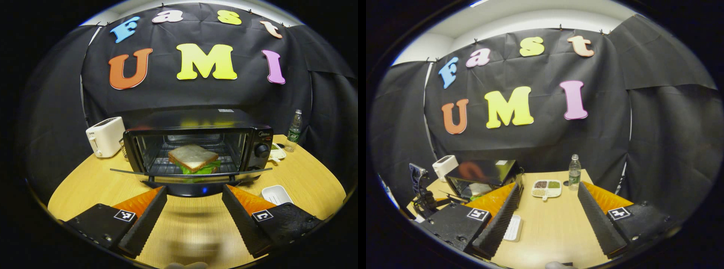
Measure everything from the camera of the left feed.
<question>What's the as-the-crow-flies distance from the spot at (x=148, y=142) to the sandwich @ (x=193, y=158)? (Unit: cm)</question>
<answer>13.5 cm</answer>
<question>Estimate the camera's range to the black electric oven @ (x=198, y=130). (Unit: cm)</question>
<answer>21.4 cm</answer>
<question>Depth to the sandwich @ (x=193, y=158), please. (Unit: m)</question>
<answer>0.310 m</answer>
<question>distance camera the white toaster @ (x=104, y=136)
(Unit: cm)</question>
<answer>43.6 cm</answer>
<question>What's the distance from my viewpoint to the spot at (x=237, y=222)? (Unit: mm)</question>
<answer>71 mm</answer>
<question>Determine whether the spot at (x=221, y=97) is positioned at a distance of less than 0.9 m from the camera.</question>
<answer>yes</answer>
